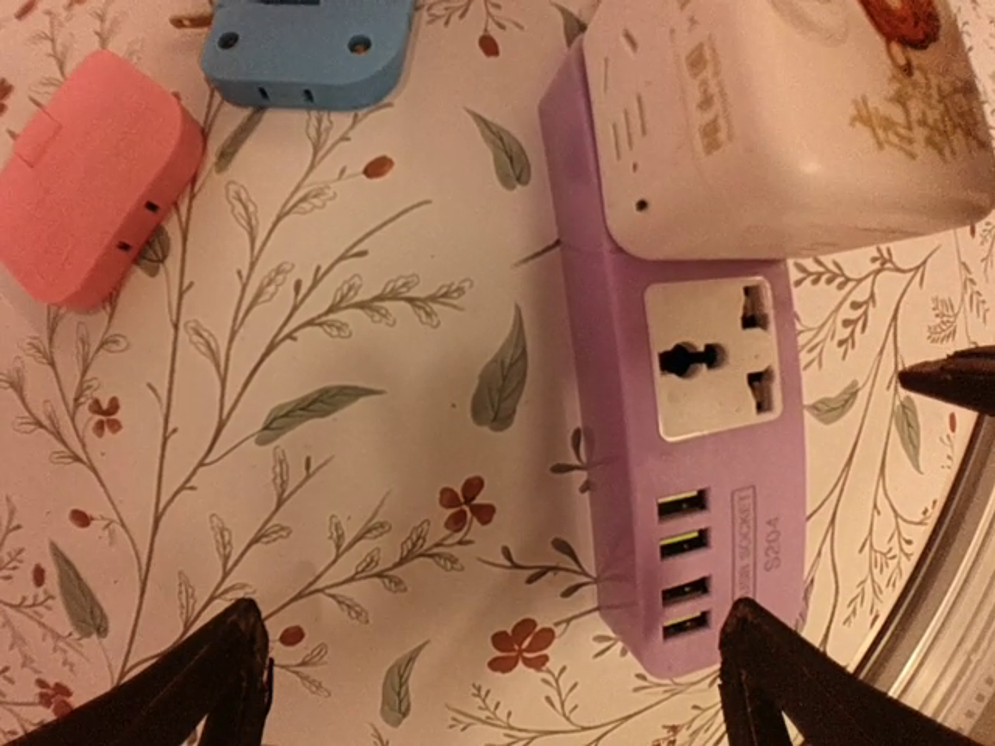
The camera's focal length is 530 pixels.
If you covered the right half of this photo with your hand, would most of the purple power strip near (743, 473) still be visible?
no
If I crop a thin strip at a time from the left side, which of the white plug near (768, 128) or the pink adapter near (104, 159) stays in the picture longer?
the white plug
In the camera image, the purple power strip near (743, 473) is present on which side of the pink adapter near (104, 159): right or left?
right
Would it be correct to say the purple power strip near (743, 473) sits farther from the lens than the white plug near (768, 128)?
yes
Were both items moved onto the same ray from the camera without changing their distances, which would be the occluded one, the white plug near (768, 128) or the pink adapter near (104, 159)?
the pink adapter
